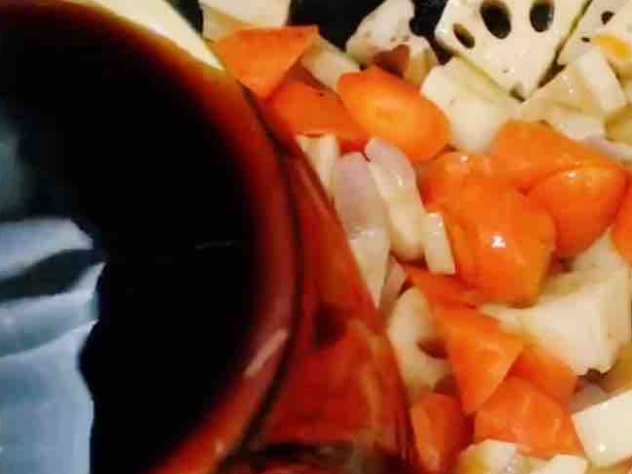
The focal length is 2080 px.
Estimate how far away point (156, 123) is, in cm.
39.3
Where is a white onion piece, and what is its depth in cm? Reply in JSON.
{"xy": [363, 220], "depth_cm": 50.5}
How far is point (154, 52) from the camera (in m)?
0.390
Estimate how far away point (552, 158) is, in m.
0.507
